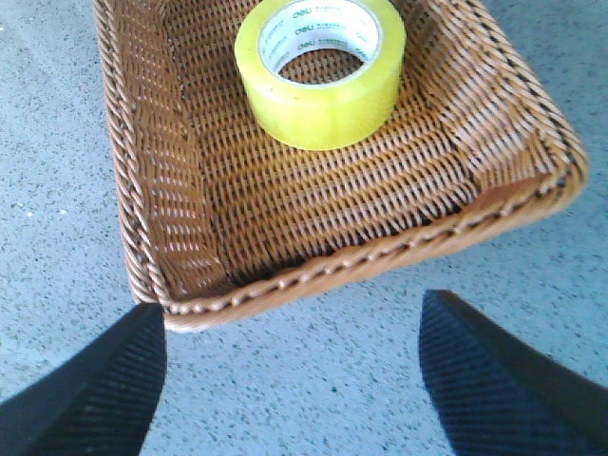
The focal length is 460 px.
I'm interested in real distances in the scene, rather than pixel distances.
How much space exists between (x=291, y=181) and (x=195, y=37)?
162 millimetres

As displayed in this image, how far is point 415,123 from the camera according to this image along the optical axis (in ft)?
1.06

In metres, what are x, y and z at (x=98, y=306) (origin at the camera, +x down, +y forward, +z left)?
(0.065, 0.305, 0.134)

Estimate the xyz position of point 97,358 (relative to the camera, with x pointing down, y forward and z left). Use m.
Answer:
(0.027, 0.085, 0.037)

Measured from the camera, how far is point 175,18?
0.40m

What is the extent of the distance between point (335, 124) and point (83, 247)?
194mm

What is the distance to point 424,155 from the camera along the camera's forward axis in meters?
0.31

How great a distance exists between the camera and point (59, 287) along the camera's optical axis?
315mm

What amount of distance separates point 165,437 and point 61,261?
0.461 feet

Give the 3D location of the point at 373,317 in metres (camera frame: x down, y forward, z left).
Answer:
(0.067, 0.281, -0.042)

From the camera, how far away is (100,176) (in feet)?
1.15

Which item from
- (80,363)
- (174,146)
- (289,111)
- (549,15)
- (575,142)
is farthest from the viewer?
(549,15)

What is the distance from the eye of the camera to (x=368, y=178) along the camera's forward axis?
30.8cm

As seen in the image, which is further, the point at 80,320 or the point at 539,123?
the point at 80,320

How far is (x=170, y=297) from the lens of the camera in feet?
0.76

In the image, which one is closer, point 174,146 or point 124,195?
point 124,195

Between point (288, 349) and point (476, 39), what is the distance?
221 millimetres

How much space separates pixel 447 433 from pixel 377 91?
22.2cm

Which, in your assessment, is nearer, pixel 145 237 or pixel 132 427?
pixel 132 427

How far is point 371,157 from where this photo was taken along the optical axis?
0.32 meters

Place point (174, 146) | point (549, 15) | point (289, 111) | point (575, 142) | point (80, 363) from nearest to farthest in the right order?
point (80, 363)
point (575, 142)
point (289, 111)
point (174, 146)
point (549, 15)

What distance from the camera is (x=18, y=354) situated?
0.30m

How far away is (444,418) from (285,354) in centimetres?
18.6
